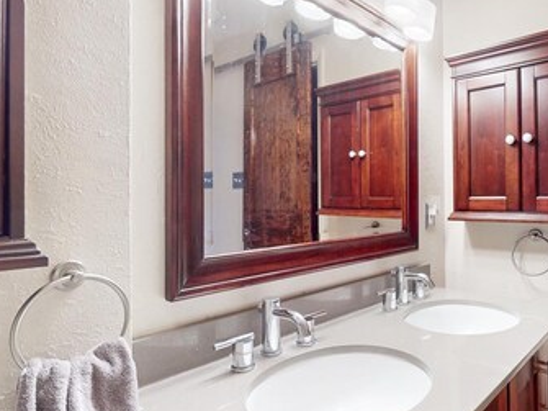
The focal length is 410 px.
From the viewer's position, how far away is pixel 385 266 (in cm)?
157

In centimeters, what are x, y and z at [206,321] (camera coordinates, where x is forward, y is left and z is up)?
(104, 15, -28)

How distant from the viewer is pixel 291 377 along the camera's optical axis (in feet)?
3.36

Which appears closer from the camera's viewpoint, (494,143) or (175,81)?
(175,81)

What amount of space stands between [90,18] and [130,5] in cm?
11

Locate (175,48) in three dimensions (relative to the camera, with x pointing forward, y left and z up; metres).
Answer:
(0.98, 0.21, 0.36)

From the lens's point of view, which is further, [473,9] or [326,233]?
[473,9]

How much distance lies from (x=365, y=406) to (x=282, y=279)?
1.34 feet

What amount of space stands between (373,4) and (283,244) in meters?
0.98

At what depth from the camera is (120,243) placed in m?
0.86

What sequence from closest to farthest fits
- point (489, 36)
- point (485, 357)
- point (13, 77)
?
1. point (13, 77)
2. point (485, 357)
3. point (489, 36)

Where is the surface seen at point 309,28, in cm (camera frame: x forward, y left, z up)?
(132, -13, 58)

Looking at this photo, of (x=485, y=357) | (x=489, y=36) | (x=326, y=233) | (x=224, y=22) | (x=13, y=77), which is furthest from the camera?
(x=489, y=36)

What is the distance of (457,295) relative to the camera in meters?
1.55

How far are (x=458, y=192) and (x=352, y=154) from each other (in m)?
0.56

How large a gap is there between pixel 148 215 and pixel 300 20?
0.78 meters

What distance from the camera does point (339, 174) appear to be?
1.44 m

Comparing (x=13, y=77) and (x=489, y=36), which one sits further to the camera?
(x=489, y=36)

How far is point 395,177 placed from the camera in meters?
1.61

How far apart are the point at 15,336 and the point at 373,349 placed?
2.57ft

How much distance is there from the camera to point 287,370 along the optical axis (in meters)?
1.03

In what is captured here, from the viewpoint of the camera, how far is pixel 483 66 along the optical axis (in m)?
1.56

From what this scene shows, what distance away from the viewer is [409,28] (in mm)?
1517
